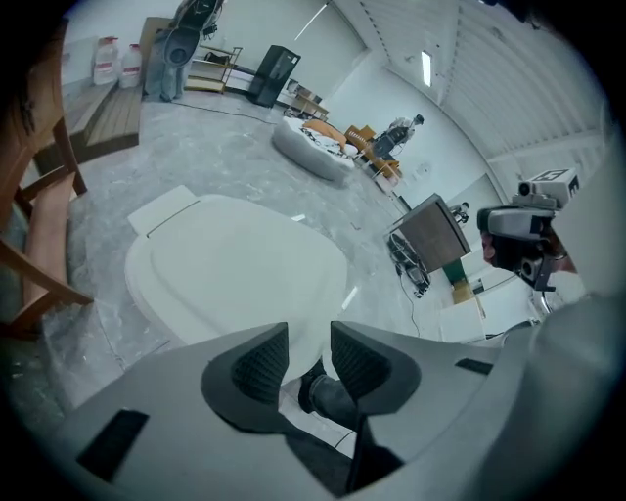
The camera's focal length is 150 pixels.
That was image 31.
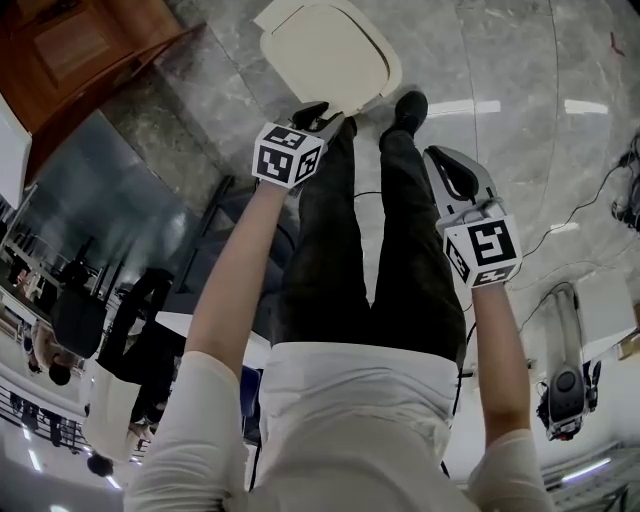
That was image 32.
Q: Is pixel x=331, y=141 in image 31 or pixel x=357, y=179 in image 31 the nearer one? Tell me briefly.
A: Pretty sure it's pixel x=331, y=141 in image 31.
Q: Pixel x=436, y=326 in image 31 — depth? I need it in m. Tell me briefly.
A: 1.44 m, roughly.
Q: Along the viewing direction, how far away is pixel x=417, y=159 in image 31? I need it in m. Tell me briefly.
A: Looks like 3.21 m.
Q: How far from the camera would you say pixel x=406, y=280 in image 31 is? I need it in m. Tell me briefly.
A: About 1.43 m from the camera.
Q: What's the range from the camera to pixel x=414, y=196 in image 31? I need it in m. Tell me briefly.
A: Estimated at 3.71 m.
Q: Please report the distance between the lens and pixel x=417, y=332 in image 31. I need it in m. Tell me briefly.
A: Estimated at 1.11 m.
